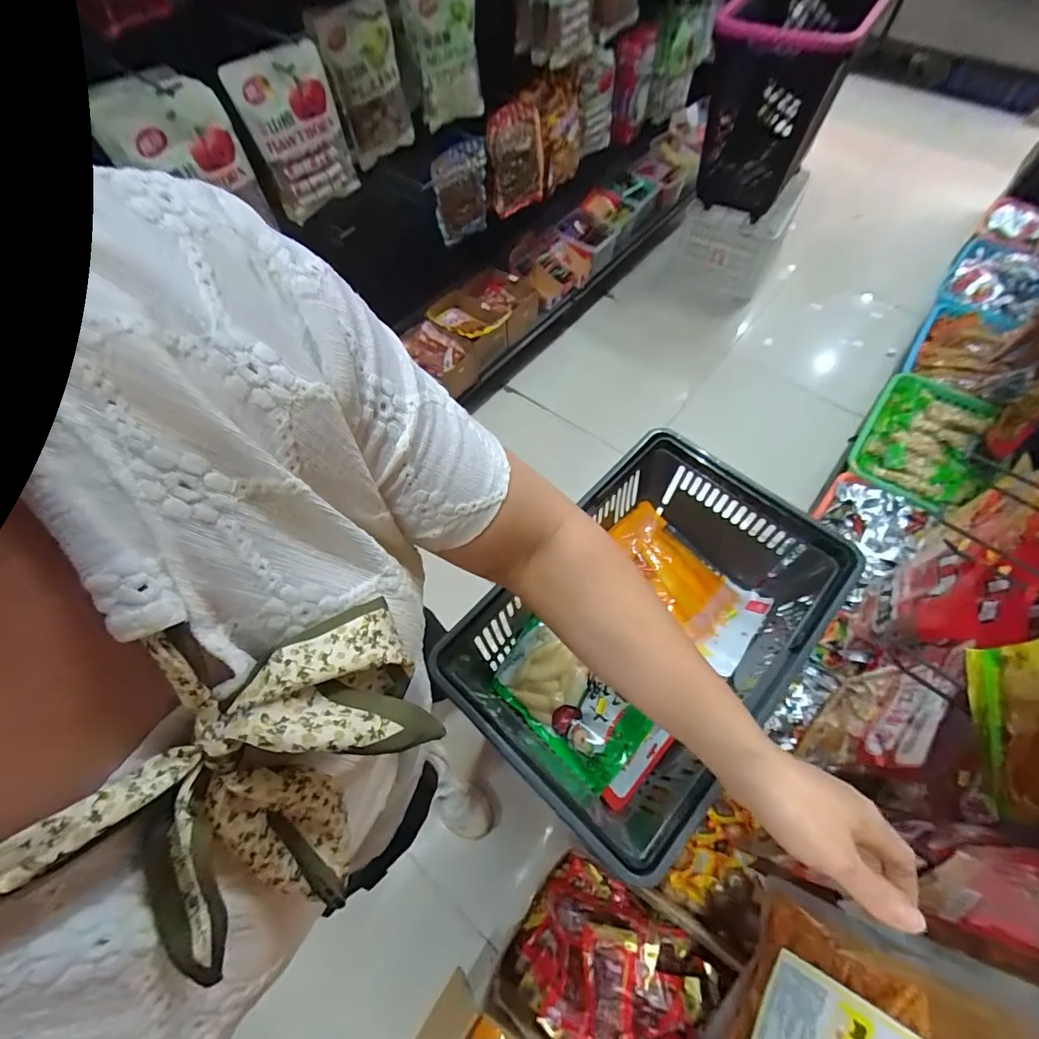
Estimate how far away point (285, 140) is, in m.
0.852
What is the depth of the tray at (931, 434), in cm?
118.3
